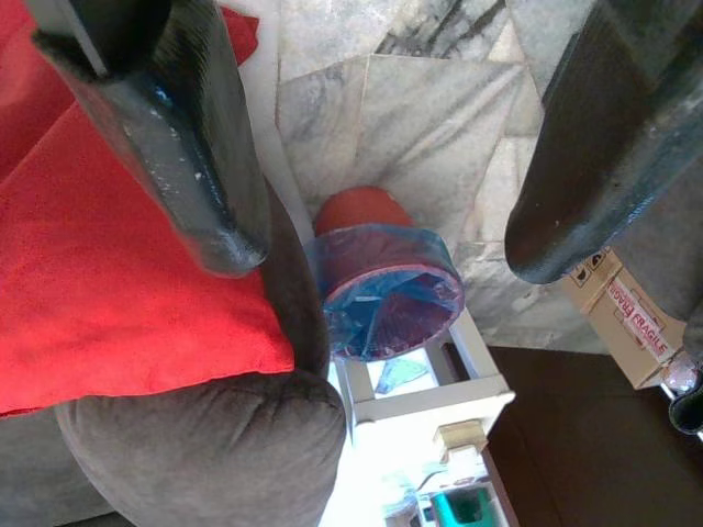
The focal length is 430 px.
what's the real distance point <526, 202> to point <303, 174>
=> ~77 cm.
How far away from the viewer does point <532, 301> sit?
=> ~133 cm.
How far off is point <526, 202> from whoever took this picture?
=> ~9 cm.
what depth is point <303, 174> at
=> ~84 cm.
distance from point <532, 301> to point <322, 155>?
=> ~86 cm.
Distance from point <197, 335> to point <215, 255>?
=> ~25 cm.
distance from camera to point <322, 155>?
=> ~81 cm.
point <197, 335> further than 16 cm from cam
Return a boolean.
=> True
